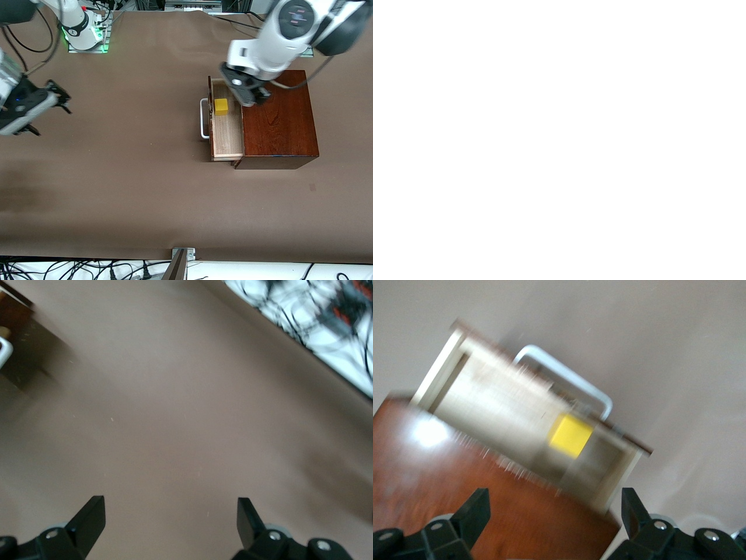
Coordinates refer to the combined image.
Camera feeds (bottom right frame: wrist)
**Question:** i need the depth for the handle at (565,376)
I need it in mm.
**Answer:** 484 millimetres

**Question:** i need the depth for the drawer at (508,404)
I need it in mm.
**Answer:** 364 millimetres

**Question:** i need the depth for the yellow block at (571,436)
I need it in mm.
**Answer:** 347 millimetres

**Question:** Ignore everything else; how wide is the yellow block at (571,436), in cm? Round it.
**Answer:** 6 centimetres

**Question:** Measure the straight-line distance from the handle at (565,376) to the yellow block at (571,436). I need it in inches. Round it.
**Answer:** 7 inches

